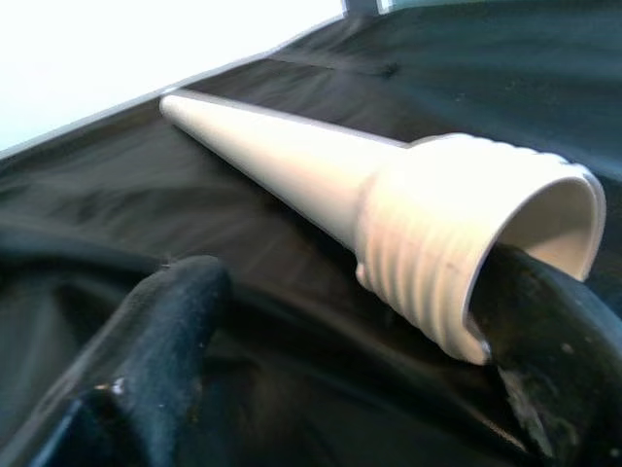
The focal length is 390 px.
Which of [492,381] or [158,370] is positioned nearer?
[158,370]

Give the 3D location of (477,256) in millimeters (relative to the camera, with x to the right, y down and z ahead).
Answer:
(29, 5, 68)

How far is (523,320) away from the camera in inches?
2.91

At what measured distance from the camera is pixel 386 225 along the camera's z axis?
0.086 metres

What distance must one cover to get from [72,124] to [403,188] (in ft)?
1.460

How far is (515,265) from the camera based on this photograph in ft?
0.256

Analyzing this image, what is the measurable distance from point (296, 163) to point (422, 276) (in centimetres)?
7.1

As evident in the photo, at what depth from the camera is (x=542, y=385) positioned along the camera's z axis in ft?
0.230

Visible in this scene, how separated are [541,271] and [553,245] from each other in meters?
0.024

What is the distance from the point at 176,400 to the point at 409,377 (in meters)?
0.056

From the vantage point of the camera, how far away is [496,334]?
8.1 centimetres

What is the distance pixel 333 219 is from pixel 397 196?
2.6 centimetres

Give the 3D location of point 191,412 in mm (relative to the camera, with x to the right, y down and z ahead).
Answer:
(-22, 34, 73)

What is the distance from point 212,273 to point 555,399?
0.227 feet

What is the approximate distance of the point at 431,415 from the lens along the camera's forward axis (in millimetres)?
89

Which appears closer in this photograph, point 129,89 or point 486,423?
point 486,423

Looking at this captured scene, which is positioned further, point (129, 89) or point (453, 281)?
point (129, 89)

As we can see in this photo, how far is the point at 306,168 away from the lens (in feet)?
0.422

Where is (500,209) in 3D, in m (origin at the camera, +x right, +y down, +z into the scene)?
(0.033, -0.003, 0.070)

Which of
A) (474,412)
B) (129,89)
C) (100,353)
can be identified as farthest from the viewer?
(129,89)

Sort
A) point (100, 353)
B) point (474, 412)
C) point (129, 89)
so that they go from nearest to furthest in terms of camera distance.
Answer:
point (100, 353) < point (474, 412) < point (129, 89)

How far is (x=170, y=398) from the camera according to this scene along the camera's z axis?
6.5cm

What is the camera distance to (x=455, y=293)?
69 mm
